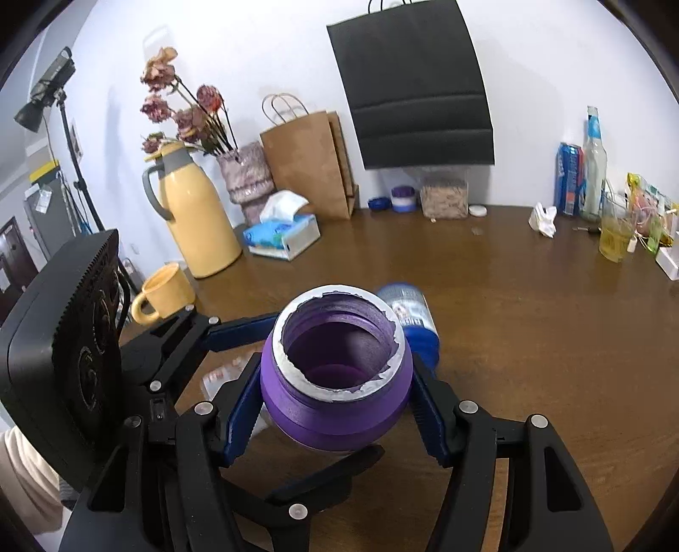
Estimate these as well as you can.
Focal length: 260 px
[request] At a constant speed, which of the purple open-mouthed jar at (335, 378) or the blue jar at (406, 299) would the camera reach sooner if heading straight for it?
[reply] the purple open-mouthed jar
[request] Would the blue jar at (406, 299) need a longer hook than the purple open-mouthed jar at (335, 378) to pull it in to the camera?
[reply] yes
